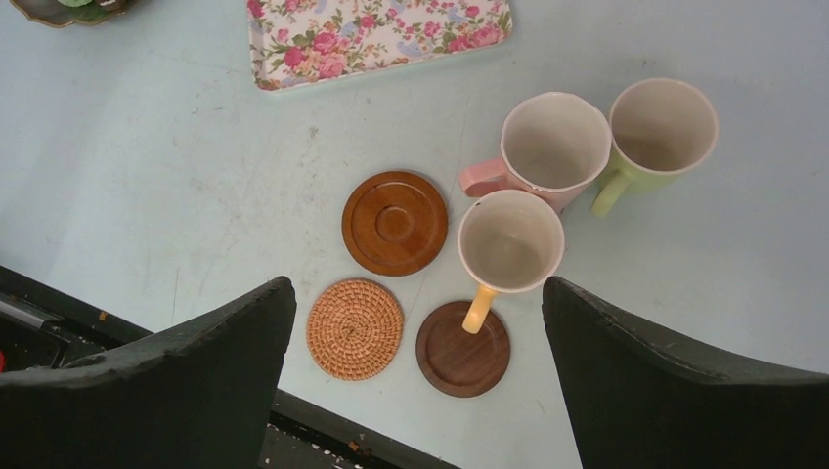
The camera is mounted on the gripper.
If this image were rotated 180 degrees, on which side of the green mug @ (663, 114) would the yellow mug @ (510, 232) be, left or right?
1. right
2. left
Answer: 1
Of the yellow mug @ (510, 232) and the green mug @ (663, 114), how many sit further right in the photo than the green mug @ (663, 114): one or none?
1. one
2. none
Answer: 2
Suppose the wrist-camera picture is spun 180 degrees. Of the yellow mug @ (510, 232) or the green mug @ (663, 114), which ends up closer to the image's bottom?
1. the yellow mug
2. the green mug
Answer: 2
